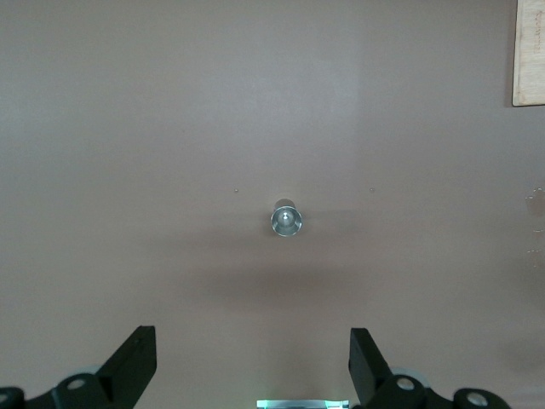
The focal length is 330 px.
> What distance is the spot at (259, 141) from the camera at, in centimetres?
60
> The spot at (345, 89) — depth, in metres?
0.59
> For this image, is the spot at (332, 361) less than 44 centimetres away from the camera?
no
